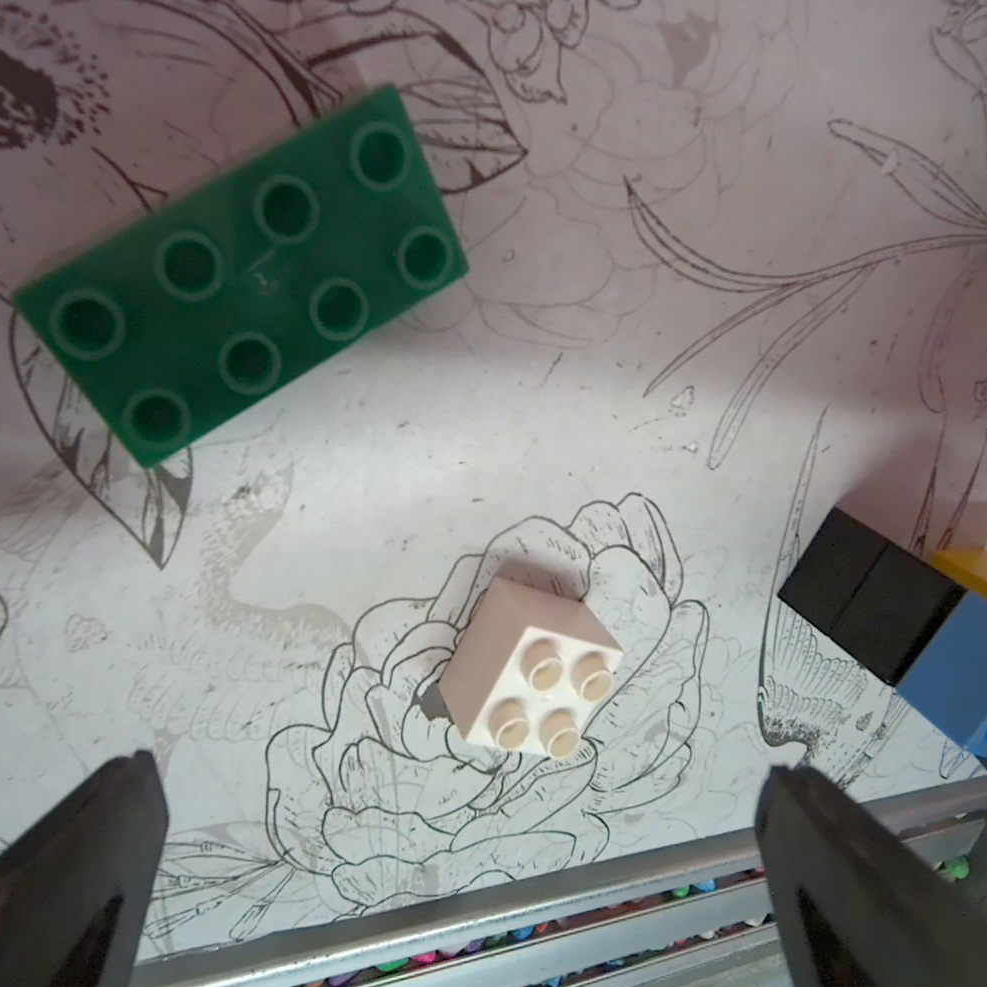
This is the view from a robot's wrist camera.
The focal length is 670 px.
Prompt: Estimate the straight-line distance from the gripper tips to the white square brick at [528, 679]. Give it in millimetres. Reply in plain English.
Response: The gap from the gripper tips to the white square brick at [528, 679] is around 58 millimetres.

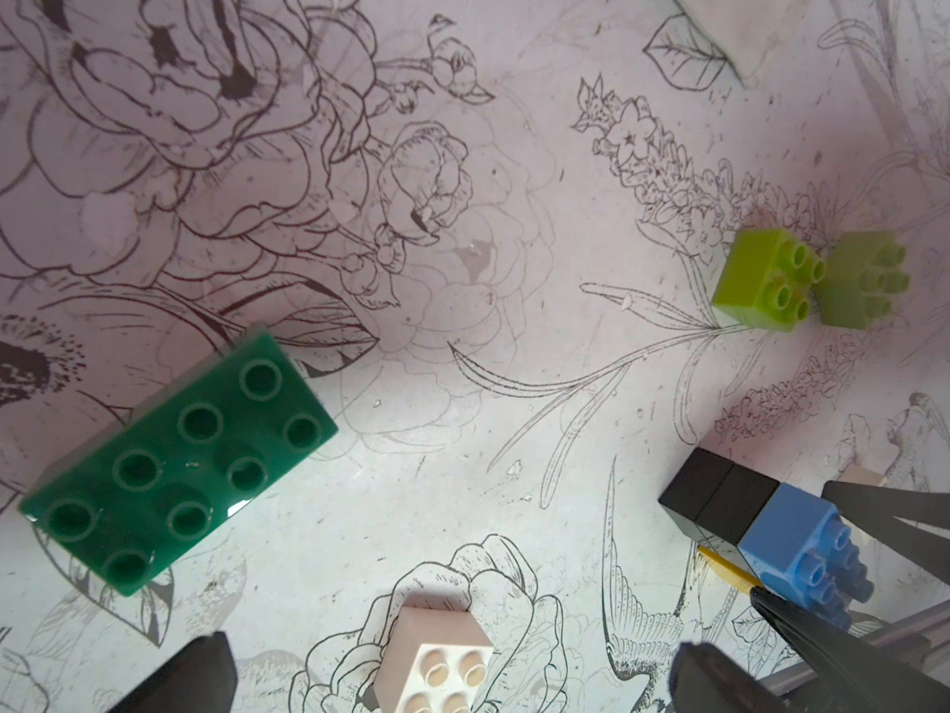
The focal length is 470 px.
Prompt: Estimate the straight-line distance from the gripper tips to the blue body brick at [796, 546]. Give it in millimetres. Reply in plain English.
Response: The gap from the gripper tips to the blue body brick at [796, 546] is around 151 millimetres.

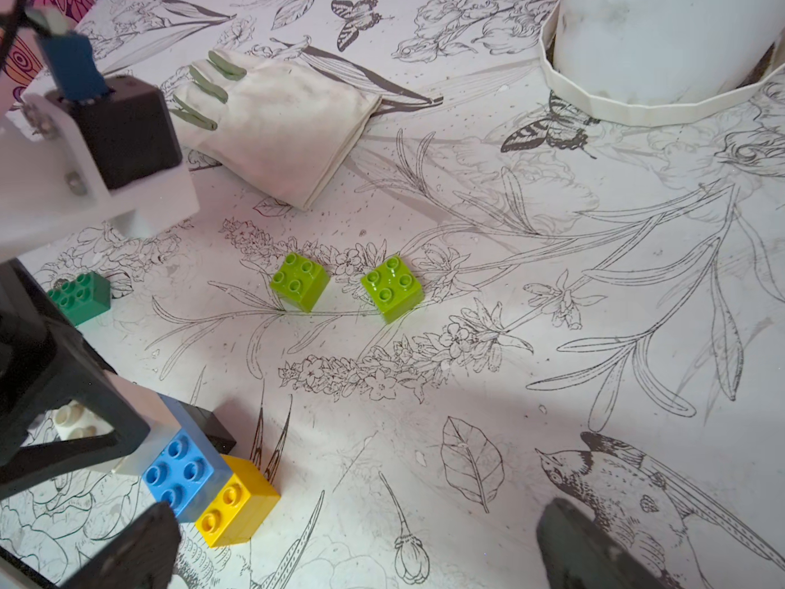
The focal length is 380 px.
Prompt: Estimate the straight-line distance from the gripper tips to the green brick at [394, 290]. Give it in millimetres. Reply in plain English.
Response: The gap from the gripper tips to the green brick at [394, 290] is around 171 millimetres.

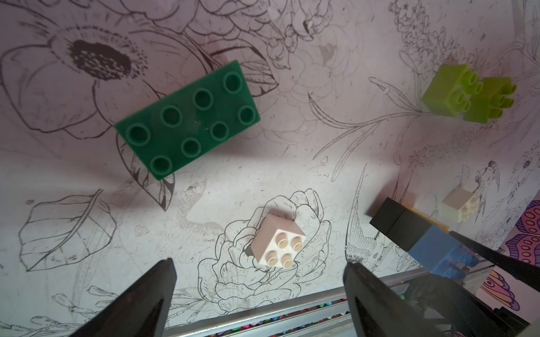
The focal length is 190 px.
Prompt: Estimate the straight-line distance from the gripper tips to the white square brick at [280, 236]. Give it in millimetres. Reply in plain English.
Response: The gap from the gripper tips to the white square brick at [280, 236] is around 49 millimetres.

